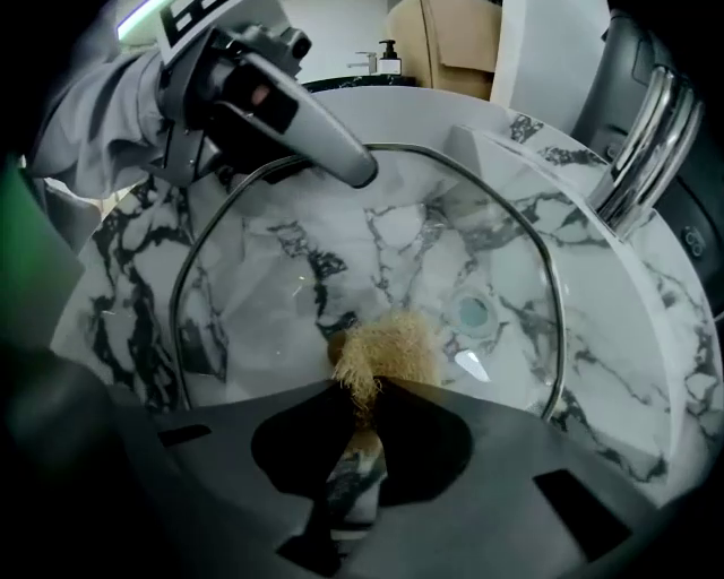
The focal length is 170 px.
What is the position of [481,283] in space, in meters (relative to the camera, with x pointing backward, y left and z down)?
(-0.186, -0.141, -0.011)

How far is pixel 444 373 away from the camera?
14.1cm

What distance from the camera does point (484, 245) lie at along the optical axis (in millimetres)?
181

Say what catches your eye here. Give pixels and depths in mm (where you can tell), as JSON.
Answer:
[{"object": "tan fibre scrubber", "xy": [385, 348]}, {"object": "round drain", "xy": [468, 314], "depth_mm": 168}, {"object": "glass pot lid", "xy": [338, 244]}, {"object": "marble sink", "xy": [634, 338]}]

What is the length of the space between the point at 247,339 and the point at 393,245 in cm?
20.9

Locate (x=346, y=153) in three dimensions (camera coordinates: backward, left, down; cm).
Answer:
(-8.1, 1.1, -8.0)

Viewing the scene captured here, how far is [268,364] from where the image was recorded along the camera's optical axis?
149mm

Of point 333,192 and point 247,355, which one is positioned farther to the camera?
point 333,192

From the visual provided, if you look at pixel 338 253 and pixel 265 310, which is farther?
pixel 338 253

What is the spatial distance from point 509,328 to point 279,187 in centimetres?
33.9

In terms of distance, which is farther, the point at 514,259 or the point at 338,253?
the point at 338,253

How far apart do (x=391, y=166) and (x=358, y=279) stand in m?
0.17

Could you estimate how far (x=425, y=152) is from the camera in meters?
0.10

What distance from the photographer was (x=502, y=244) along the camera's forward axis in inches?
5.97

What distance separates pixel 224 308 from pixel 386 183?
0.27 meters

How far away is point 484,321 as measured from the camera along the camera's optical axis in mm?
163

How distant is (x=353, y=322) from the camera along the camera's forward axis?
0.556ft

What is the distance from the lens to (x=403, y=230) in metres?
0.23
